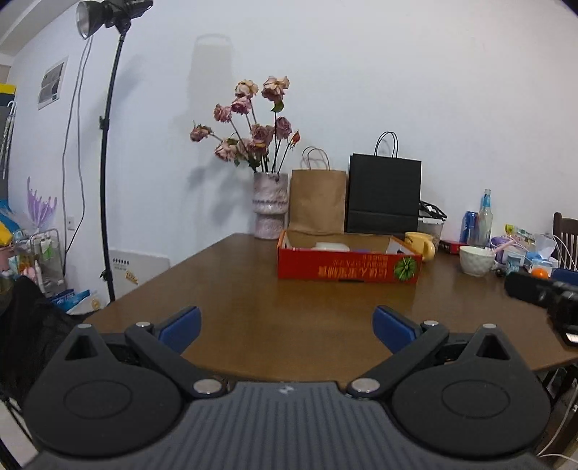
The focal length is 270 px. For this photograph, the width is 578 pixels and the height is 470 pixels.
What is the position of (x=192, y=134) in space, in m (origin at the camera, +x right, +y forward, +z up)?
(-0.344, 0.872, 0.382)

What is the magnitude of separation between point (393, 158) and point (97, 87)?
1.61m

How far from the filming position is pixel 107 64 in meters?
1.04

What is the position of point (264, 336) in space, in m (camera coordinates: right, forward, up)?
(-0.033, 0.363, -0.134)

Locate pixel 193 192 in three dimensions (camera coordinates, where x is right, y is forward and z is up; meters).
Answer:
(-0.412, 1.109, 0.213)

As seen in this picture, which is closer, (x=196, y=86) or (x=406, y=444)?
(x=406, y=444)

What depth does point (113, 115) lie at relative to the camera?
1097 millimetres

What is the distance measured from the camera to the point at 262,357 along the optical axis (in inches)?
12.36

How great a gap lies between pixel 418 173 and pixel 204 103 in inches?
35.74

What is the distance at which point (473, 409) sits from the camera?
0.04 m

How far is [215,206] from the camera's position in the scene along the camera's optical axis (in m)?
1.10

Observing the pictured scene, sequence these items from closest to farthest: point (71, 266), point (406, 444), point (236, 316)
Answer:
point (406, 444)
point (236, 316)
point (71, 266)

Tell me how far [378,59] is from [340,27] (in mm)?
220

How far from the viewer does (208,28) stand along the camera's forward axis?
36.85 inches

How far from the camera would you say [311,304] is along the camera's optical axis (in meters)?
0.47

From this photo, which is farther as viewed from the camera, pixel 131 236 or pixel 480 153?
pixel 131 236

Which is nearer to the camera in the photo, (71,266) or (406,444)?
(406,444)

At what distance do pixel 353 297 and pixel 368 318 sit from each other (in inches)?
3.38

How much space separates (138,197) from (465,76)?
160.7 centimetres

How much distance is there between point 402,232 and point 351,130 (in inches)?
16.88

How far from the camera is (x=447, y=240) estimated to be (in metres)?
0.93

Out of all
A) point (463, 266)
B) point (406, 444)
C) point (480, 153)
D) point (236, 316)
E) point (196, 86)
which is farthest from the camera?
point (196, 86)

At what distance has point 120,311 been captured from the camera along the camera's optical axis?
0.39 meters
